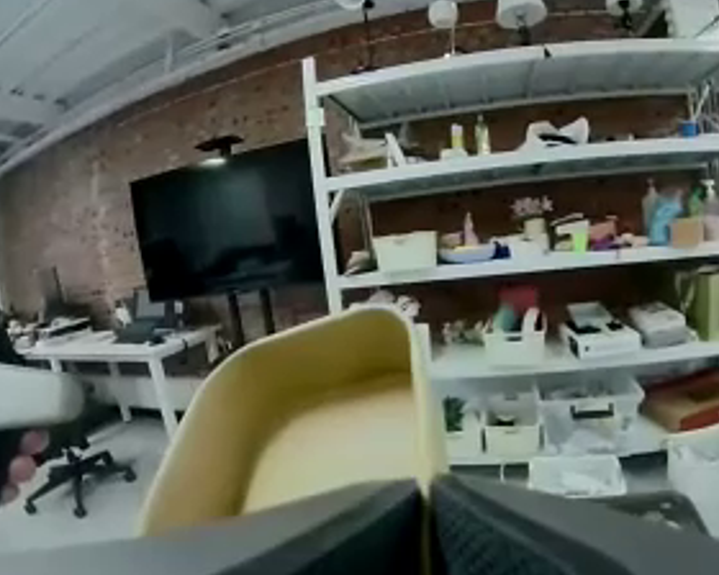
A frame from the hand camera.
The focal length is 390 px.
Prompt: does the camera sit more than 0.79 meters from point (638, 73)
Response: yes

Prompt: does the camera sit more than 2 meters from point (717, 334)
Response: no

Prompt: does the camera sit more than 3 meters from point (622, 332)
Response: no

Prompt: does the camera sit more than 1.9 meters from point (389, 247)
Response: no

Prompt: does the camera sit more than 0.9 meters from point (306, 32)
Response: yes

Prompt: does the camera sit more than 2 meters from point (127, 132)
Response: yes

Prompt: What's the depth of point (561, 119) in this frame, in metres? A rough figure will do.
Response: about 1.8 meters

